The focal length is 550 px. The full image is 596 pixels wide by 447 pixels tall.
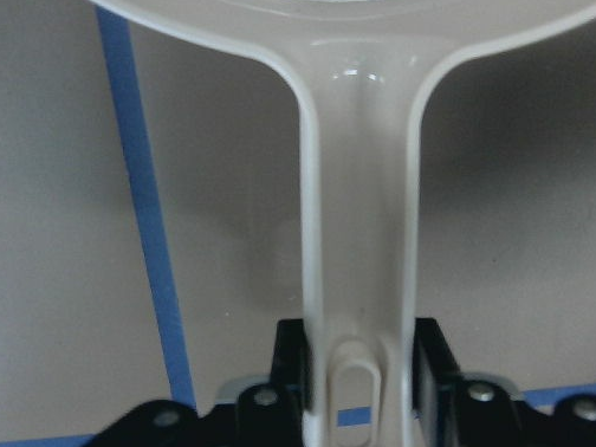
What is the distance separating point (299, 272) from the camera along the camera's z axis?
0.742 ft

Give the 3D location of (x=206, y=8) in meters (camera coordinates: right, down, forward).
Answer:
(-0.028, -0.065, 0.166)

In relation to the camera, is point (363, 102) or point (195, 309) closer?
point (363, 102)

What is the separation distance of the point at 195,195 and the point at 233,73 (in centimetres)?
4.8

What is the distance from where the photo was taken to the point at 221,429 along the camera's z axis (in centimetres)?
10.4

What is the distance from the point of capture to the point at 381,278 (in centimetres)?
16.4

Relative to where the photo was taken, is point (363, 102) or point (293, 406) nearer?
point (293, 406)

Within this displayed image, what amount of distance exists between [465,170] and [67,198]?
152 mm

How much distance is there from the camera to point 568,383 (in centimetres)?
25.3

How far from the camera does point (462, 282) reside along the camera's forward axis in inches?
9.08

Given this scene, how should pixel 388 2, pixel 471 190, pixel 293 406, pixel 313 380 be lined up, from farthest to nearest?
pixel 471 190 → pixel 388 2 → pixel 313 380 → pixel 293 406

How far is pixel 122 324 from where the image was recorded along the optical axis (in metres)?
0.232

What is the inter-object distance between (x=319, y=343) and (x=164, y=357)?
10.8cm

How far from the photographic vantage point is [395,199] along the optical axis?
6.18 inches

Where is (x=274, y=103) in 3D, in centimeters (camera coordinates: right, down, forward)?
(-0.8, -4.4, 20.1)

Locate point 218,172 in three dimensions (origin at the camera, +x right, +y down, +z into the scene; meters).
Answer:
(-0.030, -0.019, 0.209)

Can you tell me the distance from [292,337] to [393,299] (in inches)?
1.37

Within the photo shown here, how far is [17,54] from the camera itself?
191 mm

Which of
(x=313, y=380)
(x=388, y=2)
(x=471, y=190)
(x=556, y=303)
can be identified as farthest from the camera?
(x=556, y=303)

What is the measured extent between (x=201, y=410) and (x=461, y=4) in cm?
19.7

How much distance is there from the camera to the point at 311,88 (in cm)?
15.1

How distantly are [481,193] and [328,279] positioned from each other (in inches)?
3.48

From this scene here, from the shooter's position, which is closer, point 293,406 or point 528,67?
point 293,406
